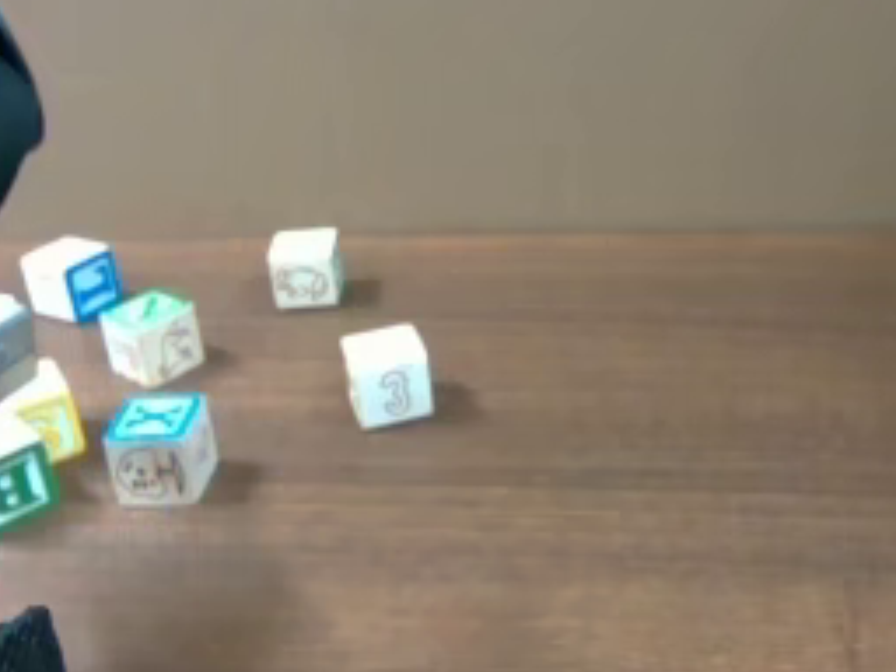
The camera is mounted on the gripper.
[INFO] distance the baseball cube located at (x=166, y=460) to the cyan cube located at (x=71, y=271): 0.18 m
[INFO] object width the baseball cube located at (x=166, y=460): 0.04 m
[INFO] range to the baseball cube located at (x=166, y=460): 0.41 m
